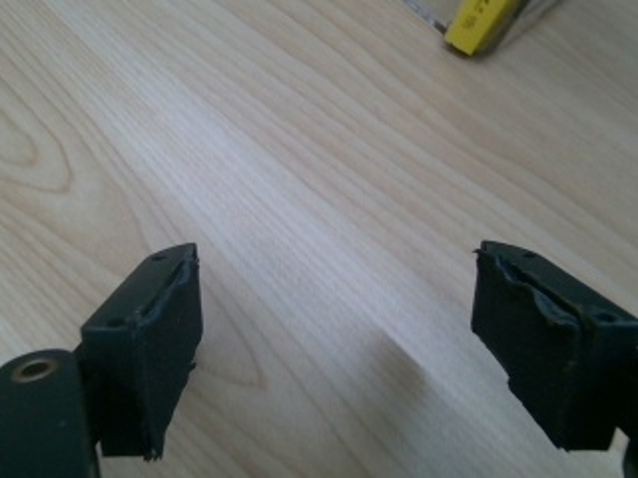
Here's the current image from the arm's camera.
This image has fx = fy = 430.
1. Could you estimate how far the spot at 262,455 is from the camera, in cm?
The camera is 10.0 centimeters from the spot at 262,455.
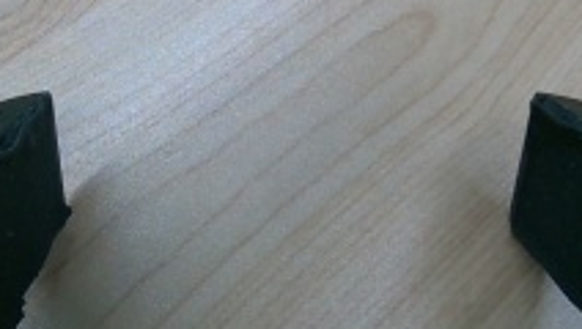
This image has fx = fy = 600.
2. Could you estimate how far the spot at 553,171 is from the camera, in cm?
The camera is 8.5 centimeters from the spot at 553,171.
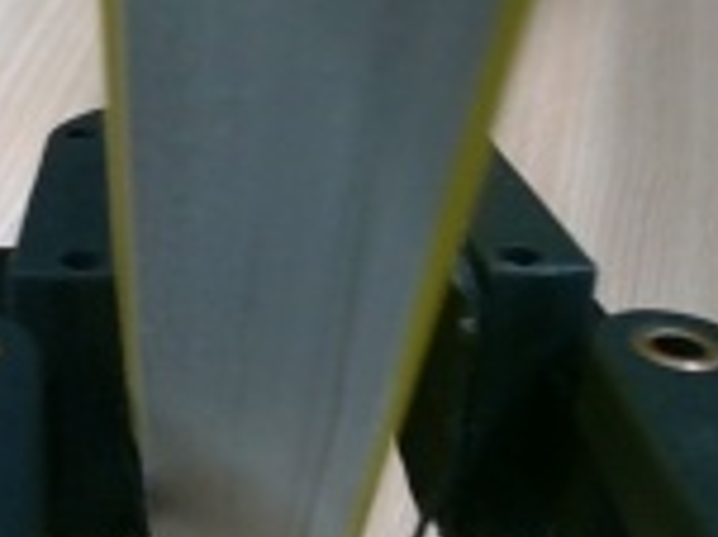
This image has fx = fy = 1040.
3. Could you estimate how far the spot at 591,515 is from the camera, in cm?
The camera is 8.2 centimeters from the spot at 591,515.
